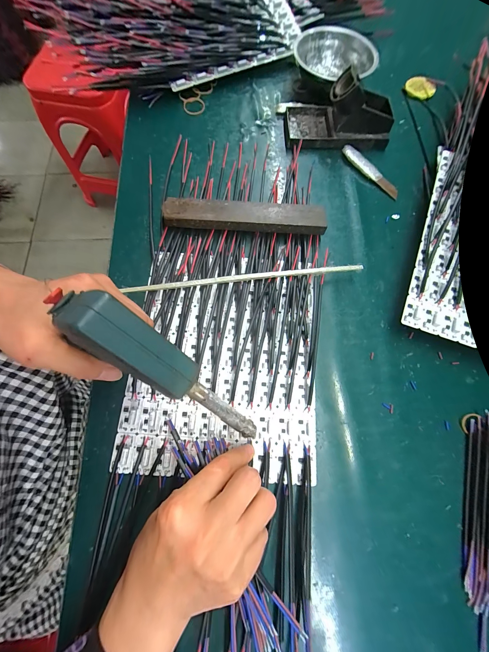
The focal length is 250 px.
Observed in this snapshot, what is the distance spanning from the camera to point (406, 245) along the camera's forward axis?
1.051 ft

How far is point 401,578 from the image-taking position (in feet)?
0.71

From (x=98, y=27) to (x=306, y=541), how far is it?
2.136 feet

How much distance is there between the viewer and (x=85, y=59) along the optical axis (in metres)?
0.34

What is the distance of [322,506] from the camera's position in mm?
234

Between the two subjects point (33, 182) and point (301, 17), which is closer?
point (301, 17)

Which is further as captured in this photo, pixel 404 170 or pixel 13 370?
pixel 404 170

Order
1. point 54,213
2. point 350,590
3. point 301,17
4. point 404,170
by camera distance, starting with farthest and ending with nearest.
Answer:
point 54,213, point 301,17, point 404,170, point 350,590

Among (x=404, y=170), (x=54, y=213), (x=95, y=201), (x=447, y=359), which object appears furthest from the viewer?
(x=54, y=213)

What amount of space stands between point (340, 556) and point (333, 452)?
8.4 centimetres

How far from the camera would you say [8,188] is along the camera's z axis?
1.10 m

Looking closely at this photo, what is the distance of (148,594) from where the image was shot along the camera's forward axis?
161mm

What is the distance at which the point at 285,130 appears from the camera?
0.37 m

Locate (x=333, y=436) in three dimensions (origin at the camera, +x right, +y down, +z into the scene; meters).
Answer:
(0.091, 0.114, 0.252)

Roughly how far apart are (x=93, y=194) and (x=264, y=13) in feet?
3.05

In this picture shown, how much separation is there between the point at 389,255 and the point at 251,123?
289mm

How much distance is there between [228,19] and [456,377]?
0.58 m

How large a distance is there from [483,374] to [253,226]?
1.023 feet

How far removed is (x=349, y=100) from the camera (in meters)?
0.32

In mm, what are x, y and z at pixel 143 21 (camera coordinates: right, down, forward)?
(-139, -418, 338)

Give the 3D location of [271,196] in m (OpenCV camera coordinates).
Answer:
(0.038, -0.179, 0.340)

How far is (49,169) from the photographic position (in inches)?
44.22

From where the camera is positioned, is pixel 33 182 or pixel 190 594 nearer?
pixel 190 594
